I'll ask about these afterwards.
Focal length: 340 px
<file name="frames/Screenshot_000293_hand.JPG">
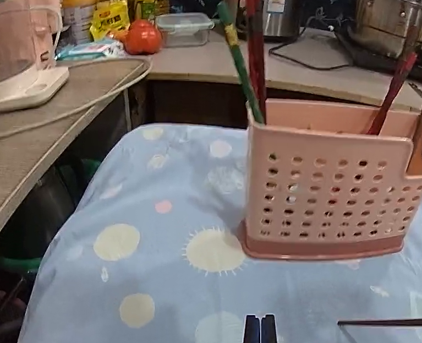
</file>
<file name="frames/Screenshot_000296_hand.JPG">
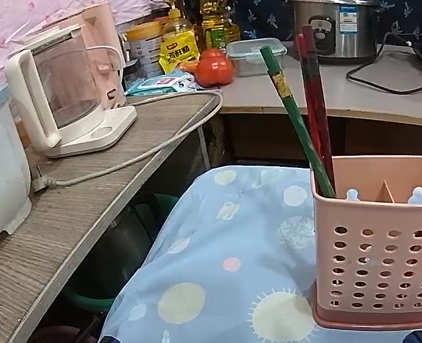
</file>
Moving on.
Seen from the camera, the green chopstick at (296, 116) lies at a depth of 23 cm.
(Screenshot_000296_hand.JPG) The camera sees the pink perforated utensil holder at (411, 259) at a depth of 21 cm.
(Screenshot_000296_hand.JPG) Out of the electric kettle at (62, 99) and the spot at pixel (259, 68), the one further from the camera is the spot at pixel (259, 68).
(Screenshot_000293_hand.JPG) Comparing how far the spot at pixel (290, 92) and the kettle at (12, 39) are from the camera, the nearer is the kettle at (12, 39).
